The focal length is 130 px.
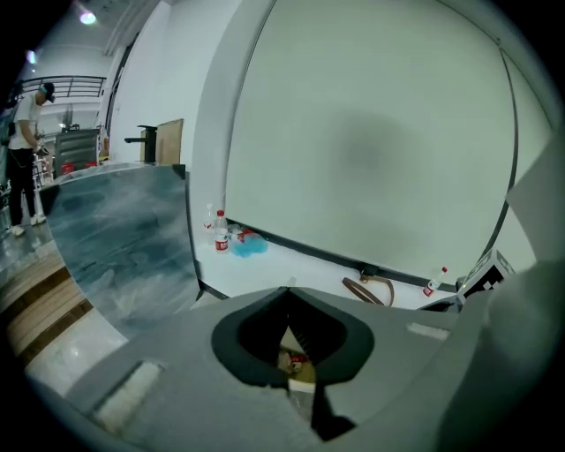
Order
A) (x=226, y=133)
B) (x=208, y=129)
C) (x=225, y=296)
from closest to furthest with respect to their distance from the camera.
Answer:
(x=208, y=129) < (x=226, y=133) < (x=225, y=296)

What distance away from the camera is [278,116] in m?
0.473

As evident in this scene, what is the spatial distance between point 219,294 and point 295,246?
20.78 inches

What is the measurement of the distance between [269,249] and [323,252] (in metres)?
0.299

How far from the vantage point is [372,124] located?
1.285 feet

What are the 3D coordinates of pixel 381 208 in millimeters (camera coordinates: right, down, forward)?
(400, -66, 490)

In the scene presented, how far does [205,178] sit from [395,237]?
89.4cm

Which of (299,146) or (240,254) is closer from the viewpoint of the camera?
(299,146)

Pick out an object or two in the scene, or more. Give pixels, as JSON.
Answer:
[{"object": "bin", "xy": [295, 367]}]

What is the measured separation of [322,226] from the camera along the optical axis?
58.6 centimetres

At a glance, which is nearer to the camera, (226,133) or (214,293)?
(226,133)

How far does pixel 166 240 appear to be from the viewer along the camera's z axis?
41.6cm

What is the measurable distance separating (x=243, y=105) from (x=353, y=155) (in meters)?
0.546

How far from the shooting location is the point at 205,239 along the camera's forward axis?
0.604 m

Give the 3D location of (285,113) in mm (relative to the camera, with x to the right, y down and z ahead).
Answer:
(-4, -463, 461)

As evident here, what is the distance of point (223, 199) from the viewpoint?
26.89 inches

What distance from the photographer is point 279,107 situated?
1.497ft

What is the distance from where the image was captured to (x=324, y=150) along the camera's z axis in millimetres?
479
